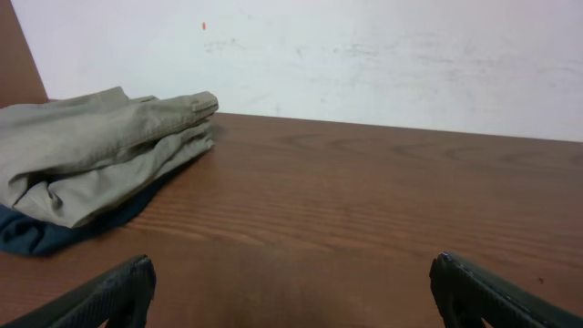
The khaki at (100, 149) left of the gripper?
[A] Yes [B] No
A
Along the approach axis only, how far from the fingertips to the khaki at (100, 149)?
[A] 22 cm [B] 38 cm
A
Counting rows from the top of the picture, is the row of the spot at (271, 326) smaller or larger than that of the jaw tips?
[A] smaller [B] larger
B
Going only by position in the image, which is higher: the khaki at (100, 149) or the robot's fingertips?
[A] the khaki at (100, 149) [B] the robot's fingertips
A
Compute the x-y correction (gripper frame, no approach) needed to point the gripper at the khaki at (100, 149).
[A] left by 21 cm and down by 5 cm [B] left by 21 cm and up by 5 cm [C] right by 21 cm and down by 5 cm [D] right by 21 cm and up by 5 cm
A
